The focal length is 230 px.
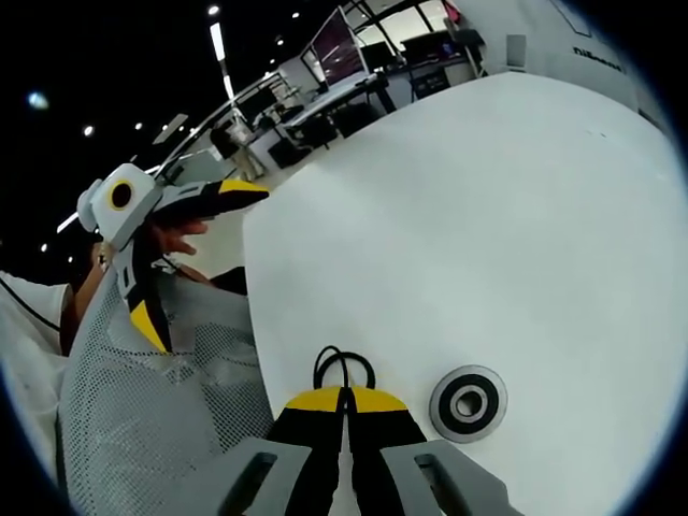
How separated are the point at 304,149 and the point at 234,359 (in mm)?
3604

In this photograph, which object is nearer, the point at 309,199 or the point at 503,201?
the point at 503,201

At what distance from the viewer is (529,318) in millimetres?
106

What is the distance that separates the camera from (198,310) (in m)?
0.22

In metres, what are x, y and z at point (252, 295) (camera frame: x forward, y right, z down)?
(0.263, -0.117, 0.026)

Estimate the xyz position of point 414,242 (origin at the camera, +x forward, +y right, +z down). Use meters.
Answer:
(0.188, 0.058, -0.027)

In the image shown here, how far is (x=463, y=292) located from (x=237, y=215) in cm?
336.6

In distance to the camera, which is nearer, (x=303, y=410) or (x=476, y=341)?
(x=303, y=410)

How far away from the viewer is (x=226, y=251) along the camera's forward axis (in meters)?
2.38

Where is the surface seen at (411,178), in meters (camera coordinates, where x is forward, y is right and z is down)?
(0.247, 0.077, -0.114)

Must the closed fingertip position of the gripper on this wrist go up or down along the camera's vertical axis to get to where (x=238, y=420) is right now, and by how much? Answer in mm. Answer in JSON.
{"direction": "down", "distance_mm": 70}

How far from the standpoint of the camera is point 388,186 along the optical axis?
25.8 cm

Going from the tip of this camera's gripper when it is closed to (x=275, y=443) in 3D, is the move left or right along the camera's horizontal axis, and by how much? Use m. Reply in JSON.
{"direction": "left", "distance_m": 0.027}

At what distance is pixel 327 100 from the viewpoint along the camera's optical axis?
16.89 inches

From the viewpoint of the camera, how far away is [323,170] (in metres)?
0.40

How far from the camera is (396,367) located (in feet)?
0.44

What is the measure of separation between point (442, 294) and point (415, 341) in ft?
0.13

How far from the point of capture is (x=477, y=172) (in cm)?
20.0

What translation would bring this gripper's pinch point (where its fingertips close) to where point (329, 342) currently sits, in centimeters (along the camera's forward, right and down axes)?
(4.5, -1.7, -0.9)

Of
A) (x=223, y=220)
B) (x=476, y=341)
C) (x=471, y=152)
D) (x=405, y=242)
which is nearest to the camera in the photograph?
(x=476, y=341)

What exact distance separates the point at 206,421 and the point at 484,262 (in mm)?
262

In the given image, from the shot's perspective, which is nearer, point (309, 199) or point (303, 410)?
point (303, 410)

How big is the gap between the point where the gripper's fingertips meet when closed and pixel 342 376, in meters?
0.03

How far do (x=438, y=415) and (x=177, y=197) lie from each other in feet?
0.86

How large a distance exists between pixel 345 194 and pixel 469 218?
17.5 centimetres

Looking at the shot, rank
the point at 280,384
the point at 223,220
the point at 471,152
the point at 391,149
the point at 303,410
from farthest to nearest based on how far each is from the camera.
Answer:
the point at 223,220
the point at 391,149
the point at 471,152
the point at 280,384
the point at 303,410

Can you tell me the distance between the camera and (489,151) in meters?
0.21
